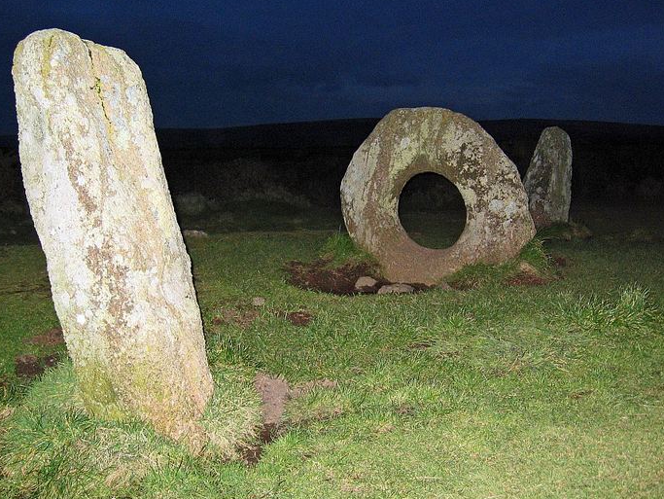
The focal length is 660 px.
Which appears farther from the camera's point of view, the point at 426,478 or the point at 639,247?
the point at 639,247

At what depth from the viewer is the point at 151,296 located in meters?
4.49

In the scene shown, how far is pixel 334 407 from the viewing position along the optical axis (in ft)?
16.5

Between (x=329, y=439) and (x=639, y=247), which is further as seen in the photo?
(x=639, y=247)

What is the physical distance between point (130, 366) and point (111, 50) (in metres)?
2.26

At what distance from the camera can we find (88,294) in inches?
171

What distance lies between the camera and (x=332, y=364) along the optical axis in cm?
592

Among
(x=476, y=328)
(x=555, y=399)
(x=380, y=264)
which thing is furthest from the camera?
(x=380, y=264)

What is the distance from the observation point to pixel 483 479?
3.89m

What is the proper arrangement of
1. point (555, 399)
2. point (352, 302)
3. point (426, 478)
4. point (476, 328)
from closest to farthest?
point (426, 478), point (555, 399), point (476, 328), point (352, 302)

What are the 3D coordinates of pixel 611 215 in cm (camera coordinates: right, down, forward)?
(636, -78, 1521)

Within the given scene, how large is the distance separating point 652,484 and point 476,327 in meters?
2.81

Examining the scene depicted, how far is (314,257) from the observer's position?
1031 centimetres

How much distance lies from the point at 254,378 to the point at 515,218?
5.39 metres

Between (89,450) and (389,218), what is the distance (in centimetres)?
659

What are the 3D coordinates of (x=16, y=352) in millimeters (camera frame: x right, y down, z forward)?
(-3146, 1026, 6558)

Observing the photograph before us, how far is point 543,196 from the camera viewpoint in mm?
13390

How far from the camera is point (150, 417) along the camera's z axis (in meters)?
4.47

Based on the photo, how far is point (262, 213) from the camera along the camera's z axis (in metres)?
16.7

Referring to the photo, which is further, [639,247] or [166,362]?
[639,247]

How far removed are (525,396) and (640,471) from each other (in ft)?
3.81

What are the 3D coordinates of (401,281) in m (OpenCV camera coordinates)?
(1.01, 0.46, 9.60)

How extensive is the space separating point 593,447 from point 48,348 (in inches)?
203
